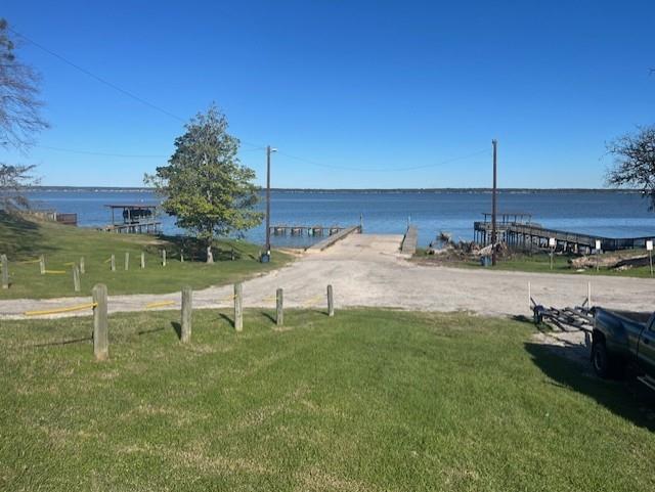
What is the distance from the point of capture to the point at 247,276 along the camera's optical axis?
28719mm

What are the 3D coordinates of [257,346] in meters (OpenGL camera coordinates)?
(-1.21, -1.73, -10.23)

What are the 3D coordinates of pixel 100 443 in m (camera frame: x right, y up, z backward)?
(-2.14, -1.86, -5.59)

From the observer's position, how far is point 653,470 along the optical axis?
5.74 metres

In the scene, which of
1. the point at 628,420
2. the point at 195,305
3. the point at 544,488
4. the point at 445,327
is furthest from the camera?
the point at 195,305

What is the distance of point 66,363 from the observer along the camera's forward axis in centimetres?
798

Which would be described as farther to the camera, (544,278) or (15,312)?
(544,278)

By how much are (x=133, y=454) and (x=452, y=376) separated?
495 cm

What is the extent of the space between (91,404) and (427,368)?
16.3ft

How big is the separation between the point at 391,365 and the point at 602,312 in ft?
13.1

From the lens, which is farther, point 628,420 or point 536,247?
point 536,247

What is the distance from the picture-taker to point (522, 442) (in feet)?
20.5

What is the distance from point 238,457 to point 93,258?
2831 centimetres

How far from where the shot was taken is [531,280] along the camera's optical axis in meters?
27.7

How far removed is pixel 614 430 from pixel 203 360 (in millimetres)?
5625

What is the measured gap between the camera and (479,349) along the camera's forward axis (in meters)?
11.5

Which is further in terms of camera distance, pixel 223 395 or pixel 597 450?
pixel 223 395

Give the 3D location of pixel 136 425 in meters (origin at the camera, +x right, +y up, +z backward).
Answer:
(-1.97, -1.85, -6.13)

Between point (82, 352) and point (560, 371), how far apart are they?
7.59m

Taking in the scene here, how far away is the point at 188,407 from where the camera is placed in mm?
6777

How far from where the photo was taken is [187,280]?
25.4 metres

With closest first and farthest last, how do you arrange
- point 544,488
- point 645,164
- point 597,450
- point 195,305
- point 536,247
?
point 544,488 < point 597,450 < point 195,305 < point 645,164 < point 536,247

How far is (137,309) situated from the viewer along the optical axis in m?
16.4
